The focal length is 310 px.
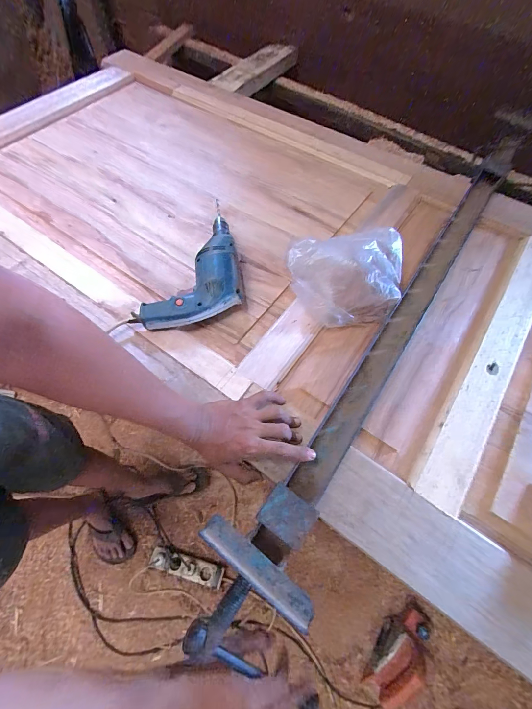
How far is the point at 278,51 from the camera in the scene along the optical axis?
3.886ft

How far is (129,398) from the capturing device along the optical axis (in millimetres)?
329

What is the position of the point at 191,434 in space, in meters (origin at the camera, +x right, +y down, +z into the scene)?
(-0.099, 0.105, 0.404)

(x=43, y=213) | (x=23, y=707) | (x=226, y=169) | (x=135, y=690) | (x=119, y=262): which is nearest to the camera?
(x=23, y=707)

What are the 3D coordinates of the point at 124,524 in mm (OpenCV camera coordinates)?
(-516, 619, 1114)

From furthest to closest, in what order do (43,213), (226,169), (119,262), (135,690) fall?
(226,169)
(43,213)
(119,262)
(135,690)

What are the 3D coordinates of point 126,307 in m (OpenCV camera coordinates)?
(-0.254, -0.085, 0.557)

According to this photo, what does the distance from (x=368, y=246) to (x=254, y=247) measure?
9.48 inches

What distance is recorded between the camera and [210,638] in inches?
13.69

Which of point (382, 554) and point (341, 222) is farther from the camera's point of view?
point (341, 222)

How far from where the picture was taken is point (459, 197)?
28.56 inches

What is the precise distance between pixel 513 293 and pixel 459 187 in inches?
12.07

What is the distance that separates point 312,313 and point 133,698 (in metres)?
0.53

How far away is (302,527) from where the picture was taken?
36.2 centimetres

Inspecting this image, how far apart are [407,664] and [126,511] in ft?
3.37

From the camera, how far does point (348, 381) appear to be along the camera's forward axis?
1.634 ft

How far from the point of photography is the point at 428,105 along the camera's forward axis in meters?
1.01

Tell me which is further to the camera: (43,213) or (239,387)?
(43,213)

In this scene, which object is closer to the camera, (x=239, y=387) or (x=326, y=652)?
(x=239, y=387)

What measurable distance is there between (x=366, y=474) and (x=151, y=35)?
8.046 ft

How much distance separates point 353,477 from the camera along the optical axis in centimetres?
42.5

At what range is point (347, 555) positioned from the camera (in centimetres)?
112.3

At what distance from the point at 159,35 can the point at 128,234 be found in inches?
71.10
